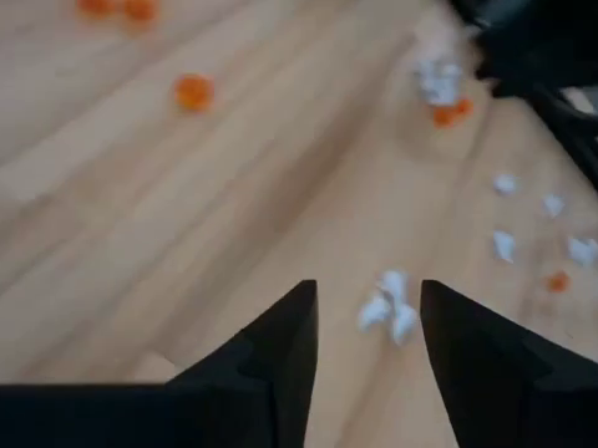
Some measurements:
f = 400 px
In camera coordinates, point (495, 350) has a depth of 2.5 in.
Of point (500, 351) and point (314, 188), the more distant from the viewpoint is point (314, 188).
From where the picture was taken, point (133, 45) is about 11.0 in away.
Along the camera's viewing axis, point (158, 192) is 10.2 in out.
